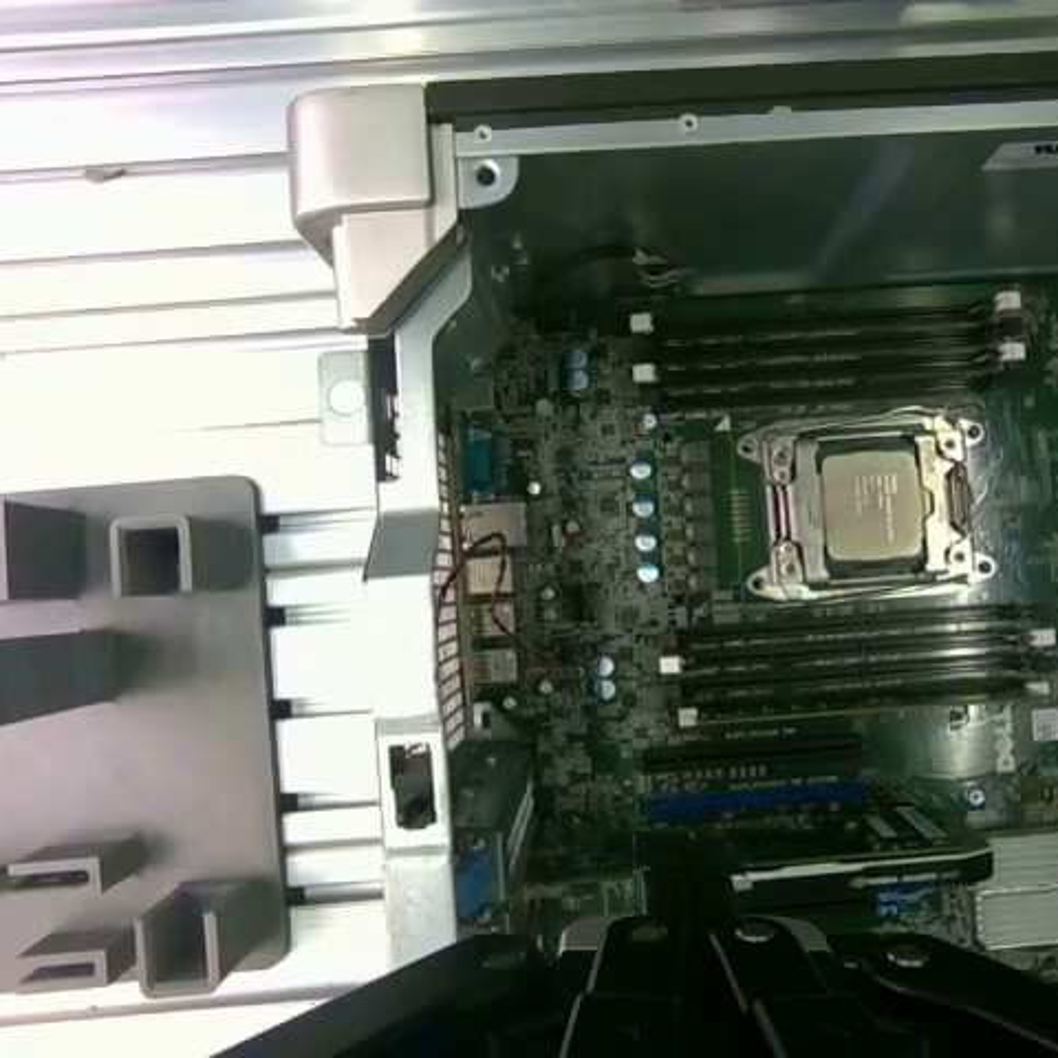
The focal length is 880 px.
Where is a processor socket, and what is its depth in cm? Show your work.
Pixel: (869, 490)
Endpoints: (768, 512), (968, 496)
Apparent span = sqrt((968 - 768)**2 + (512 - 496)**2) = 201 px
Real span ~ 8.2 cm
Distance from the camera = focal length * real span / apparent span = 880 * 8.2 / 201 = 35.9 cm
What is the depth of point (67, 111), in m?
0.38
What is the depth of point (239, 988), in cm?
36.7
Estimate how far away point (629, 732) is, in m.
0.35
